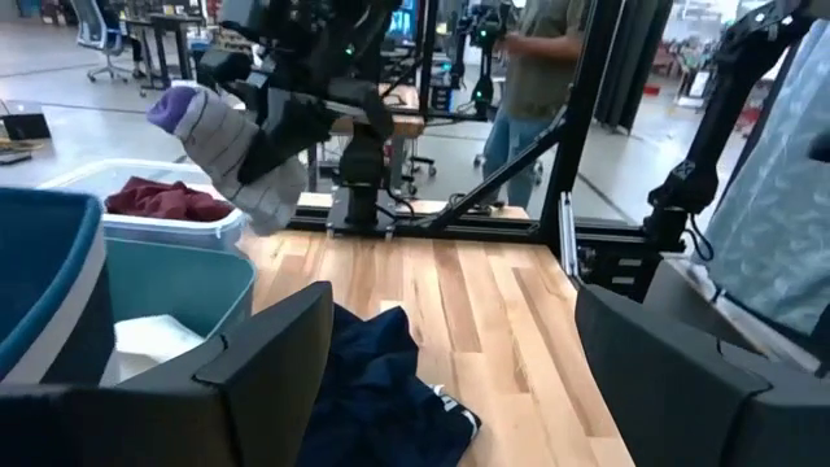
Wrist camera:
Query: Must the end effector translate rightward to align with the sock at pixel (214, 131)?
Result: No
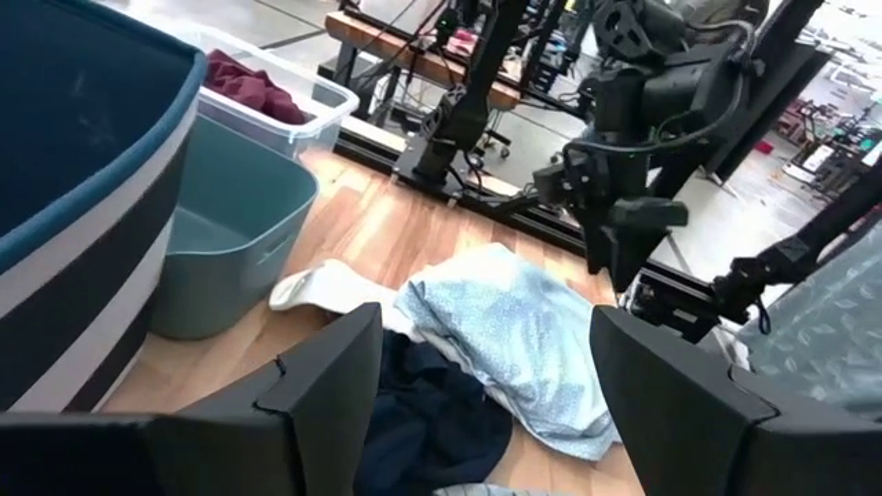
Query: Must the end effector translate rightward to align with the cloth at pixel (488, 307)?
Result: Yes
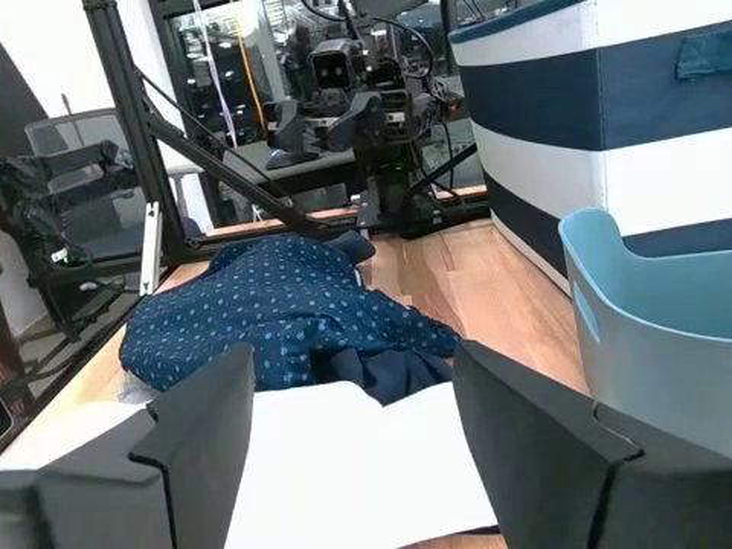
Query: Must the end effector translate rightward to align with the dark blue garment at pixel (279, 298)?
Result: No
